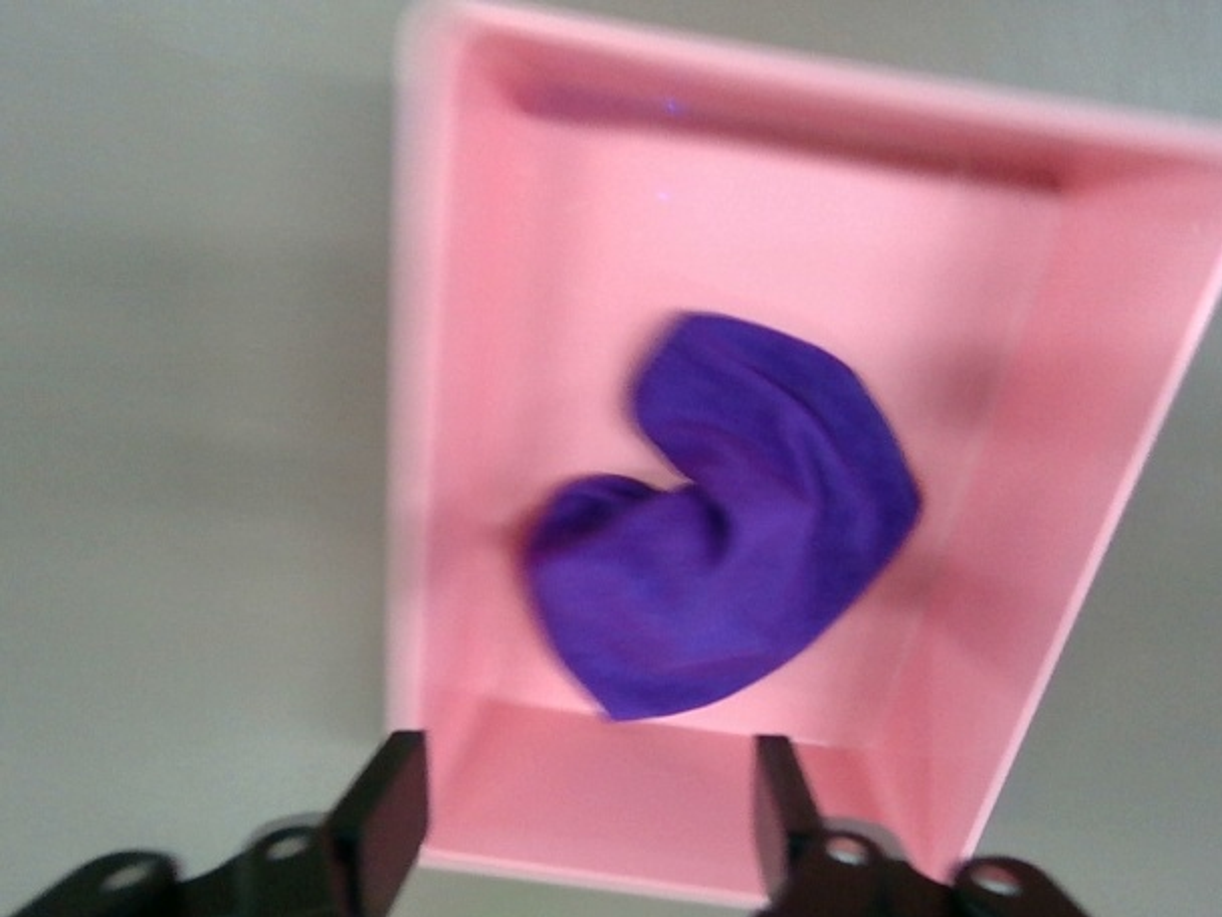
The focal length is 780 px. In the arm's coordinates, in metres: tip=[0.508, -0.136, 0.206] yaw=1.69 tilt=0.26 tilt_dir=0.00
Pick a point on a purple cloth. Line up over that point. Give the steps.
Purple cloth: at (676, 594)
Spot straight below the gripper: (633, 444)
Offset right in the image ≈ 0.019 m
Offset up in the image ≈ -0.049 m
Image right, in the arm's axes = (cos(yaw), sin(yaw)) = (cos(1.69), sin(1.69)) = (-0.119, 0.993)
Image up, in the arm's axes = (-sin(yaw), cos(yaw)) = (-0.993, -0.119)
Move = offset right * image right + offset up * image up = 0.019 * (-0.119, 0.993) + (-0.049) * (-0.993, -0.119) = (0.046, 0.025) m
Target = tip + move = (0.508, -0.136) + (0.046, 0.025) = (0.554, -0.111) m
Length of the move = sqrt(0.046^2 + 0.025^2) = 0.052 m
Lined up to begin with (within 0.02 m)? 0.052 >= 0.02, so no
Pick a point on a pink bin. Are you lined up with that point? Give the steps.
Pink bin: at (1015, 260)
Spot straight below the gripper: (633, 444)
Offset right in the image ≈ 0.163 m
Offset up in the image ≈ 0.082 m
Image right, in the arm's axes = (cos(yaw), sin(yaw)) = (cos(1.69), sin(1.69)) = (-0.119, 0.993)
Image up, in the arm's axes = (-sin(yaw), cos(yaw)) = (-0.993, -0.119)
Move = offset right * image right + offset up * image up = 0.163 * (-0.119, 0.993) + 0.082 * (-0.993, -0.119) = (-0.101, 0.152) m
Target = tip + move = (0.508, -0.136) + (-0.101, 0.152) = (0.407, 0.016) m
Length of the move = sqrt((-0.101)^2 + 0.152^2) = 0.182 m
Lined up (within 0.02 m)? 0.182 >= 0.02, so no
